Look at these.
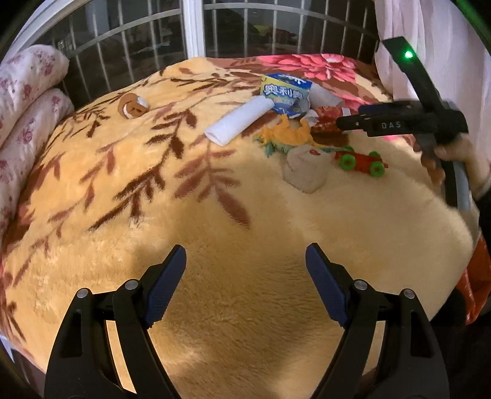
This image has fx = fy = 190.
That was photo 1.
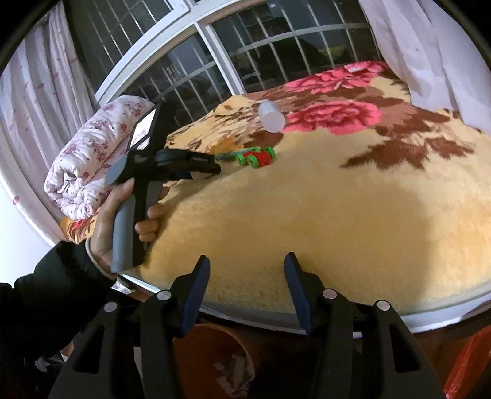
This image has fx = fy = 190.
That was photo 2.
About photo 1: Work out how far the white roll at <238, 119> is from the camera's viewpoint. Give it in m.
Approximately 0.234 metres.

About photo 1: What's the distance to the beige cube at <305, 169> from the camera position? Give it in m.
Approximately 0.174 metres.

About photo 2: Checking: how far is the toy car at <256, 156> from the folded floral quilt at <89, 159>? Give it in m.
Approximately 0.627 metres.

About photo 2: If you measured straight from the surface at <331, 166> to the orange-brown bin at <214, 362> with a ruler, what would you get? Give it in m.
Approximately 0.584 metres.

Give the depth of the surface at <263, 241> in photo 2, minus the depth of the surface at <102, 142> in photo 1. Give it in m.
-0.081 metres.

